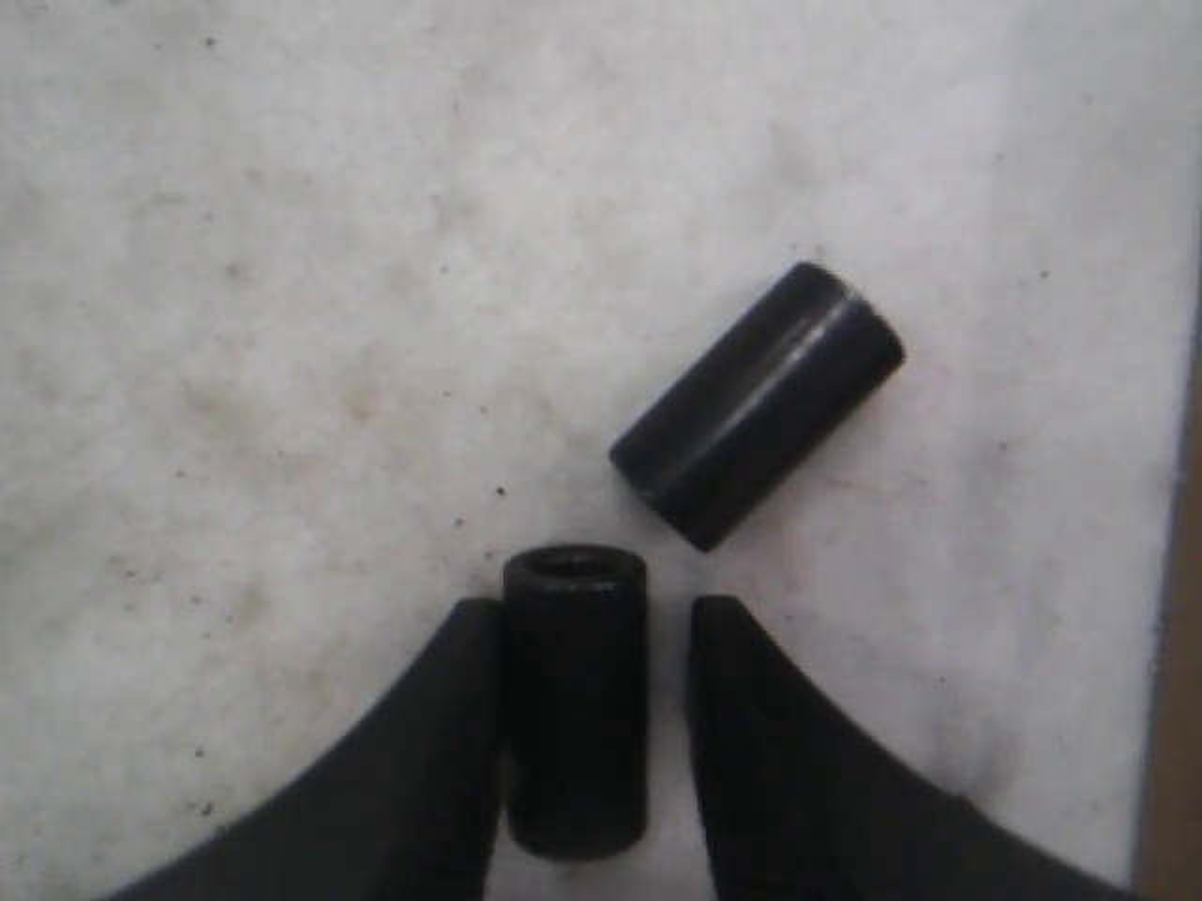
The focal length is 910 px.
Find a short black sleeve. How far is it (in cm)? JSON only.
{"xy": [573, 714], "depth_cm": 10.6}
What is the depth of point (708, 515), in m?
0.110
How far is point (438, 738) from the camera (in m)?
0.082
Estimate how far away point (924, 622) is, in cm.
12.9
